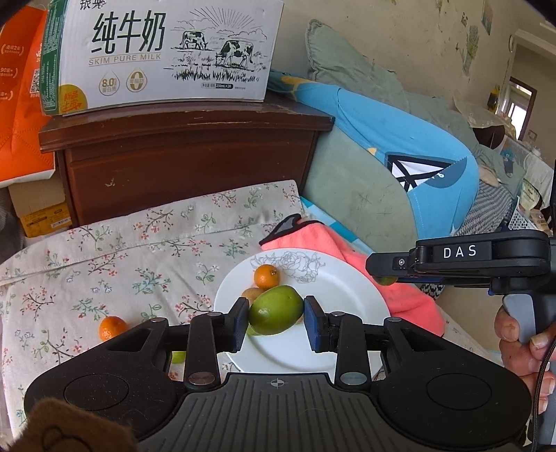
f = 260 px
From the camera's viewpoint, the farther of point (161, 222) and point (487, 244) is point (161, 222).
The real-world distance between point (343, 341) and point (487, 244) is approximately eighty-nine millimetres.
Point (234, 272) sits three hundred eight millimetres from the camera.
Seen from the camera, point (173, 235) lies at a depth of three hundred fifty-five millimetres.
The nearer to the camera, of point (152, 197) and point (343, 341), is point (343, 341).
From the viewpoint of this photo, point (388, 244) is four hundred twenty-five millimetres away.
distance from point (388, 244) to point (173, 235) is roughly three hundred fifty-two millimetres
